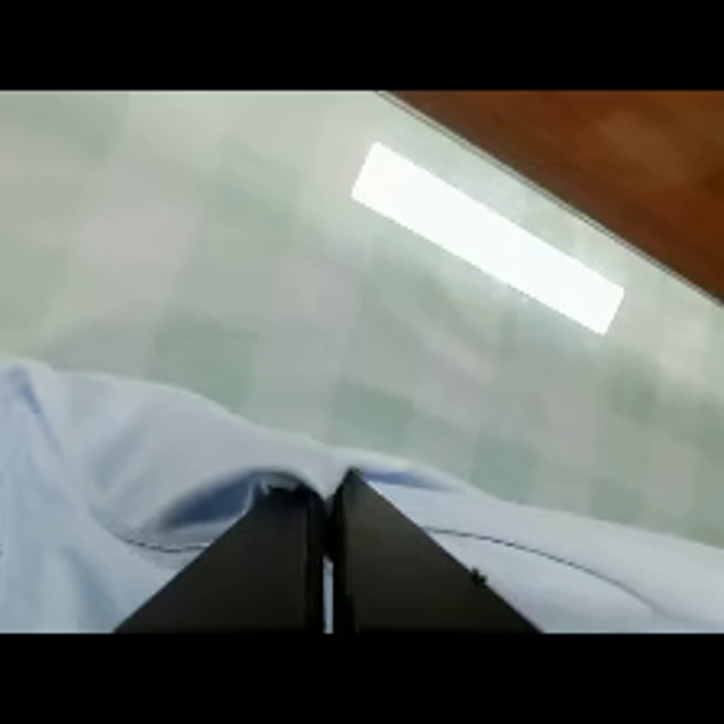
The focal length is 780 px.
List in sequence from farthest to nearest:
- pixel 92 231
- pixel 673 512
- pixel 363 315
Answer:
pixel 673 512
pixel 363 315
pixel 92 231

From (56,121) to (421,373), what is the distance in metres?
0.181

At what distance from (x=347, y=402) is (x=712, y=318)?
0.265 metres

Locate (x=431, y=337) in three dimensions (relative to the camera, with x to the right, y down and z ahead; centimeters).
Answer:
(4.3, -1.7, 35.6)

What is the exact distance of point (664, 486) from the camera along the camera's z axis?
422mm

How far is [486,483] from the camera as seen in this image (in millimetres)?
360

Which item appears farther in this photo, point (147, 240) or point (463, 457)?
point (463, 457)

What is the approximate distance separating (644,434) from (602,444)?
3.4cm

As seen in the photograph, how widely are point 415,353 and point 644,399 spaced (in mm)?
154

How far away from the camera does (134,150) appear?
0.971 ft

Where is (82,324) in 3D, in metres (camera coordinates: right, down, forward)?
(-0.091, -0.018, 0.277)

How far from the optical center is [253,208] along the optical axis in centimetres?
31.9

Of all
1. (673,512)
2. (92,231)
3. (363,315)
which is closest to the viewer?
(92,231)

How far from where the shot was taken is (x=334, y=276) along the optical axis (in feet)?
1.096

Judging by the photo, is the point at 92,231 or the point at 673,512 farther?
the point at 673,512

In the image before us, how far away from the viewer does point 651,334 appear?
43.6 centimetres

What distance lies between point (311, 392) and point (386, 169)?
0.372ft

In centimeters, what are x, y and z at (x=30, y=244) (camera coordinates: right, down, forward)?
(-10.7, -4.6, 27.1)

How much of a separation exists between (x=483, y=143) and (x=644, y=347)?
147 millimetres

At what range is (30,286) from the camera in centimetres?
26.9

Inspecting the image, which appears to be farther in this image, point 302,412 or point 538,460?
point 538,460

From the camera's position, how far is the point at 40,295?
0.888 ft

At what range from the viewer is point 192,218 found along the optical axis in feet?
0.998
